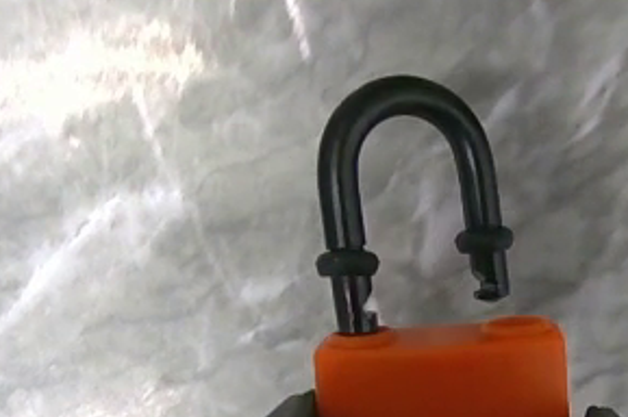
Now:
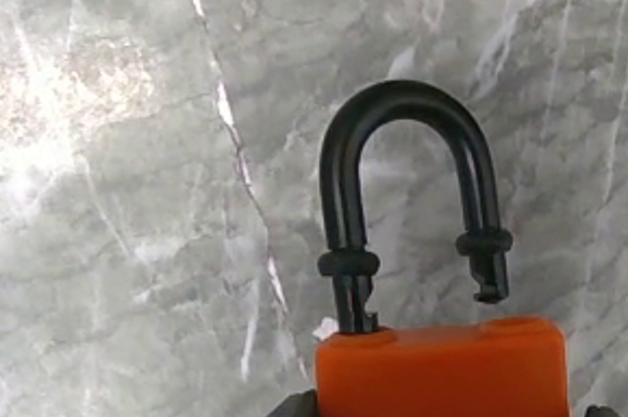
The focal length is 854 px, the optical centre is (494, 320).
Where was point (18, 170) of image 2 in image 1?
[130, 216]
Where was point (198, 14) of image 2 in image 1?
[306, 58]
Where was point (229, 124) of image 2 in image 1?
hidden
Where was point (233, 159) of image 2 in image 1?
hidden
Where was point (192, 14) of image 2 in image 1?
[299, 58]
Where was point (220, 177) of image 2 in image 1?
hidden
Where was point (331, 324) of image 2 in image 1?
hidden
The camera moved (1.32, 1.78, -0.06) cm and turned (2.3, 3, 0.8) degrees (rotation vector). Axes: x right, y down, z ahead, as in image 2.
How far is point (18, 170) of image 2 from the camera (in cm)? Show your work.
Same point in image 1: (130, 216)
Lens distortion: small
With the camera's turn undone = (130, 216) rotated by (-2.3, -3, -0.8) degrees = (76, 254)
Parallax in y = 254 - 170 = 84 px
Pixels from centre = 254 - 320 = -66 px
Depth = (focal length * move down - pixels from centre * move ahead) / parallax = (854 * 1.78 - (-66) * (-0.06)) / 84 = (1520.12 - 3.96) / 84 = 1516.16 / 84 = 18.0 cm
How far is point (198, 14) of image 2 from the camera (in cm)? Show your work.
Same point in image 1: (306, 58)
Lens distortion: small
With the camera's turn undone = (306, 58) rotated by (-2.3, -3, -0.8) degrees = (258, 95)
Parallax in y = 95 - 14 = 81 px
Pixels from centre = 95 - 320 = -225 px
Depth = (focal length * move down - pixels from centre * move ahead) / parallax = (854 * 1.78 - (-225) * (-0.06)) / 81 = (1520.12 - 13.5) / 81 = 1506.62 / 81 = 18.6 cm
